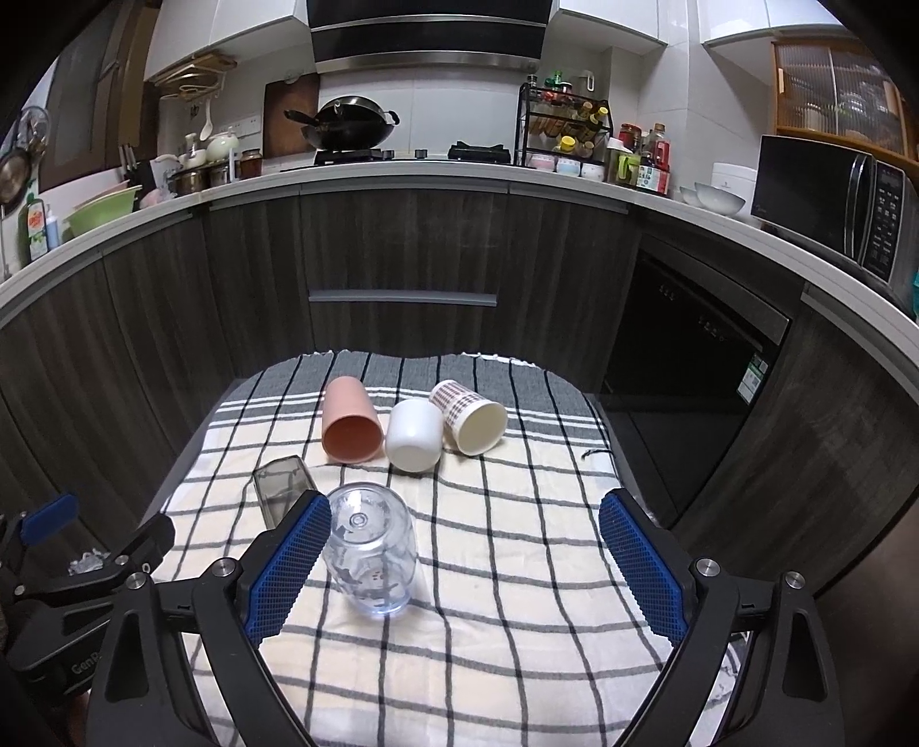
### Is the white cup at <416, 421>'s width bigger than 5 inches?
no

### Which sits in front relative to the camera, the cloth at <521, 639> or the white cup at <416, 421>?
the cloth

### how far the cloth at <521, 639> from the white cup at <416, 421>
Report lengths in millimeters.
254 millimeters

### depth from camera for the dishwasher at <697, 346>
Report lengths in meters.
0.654 meters

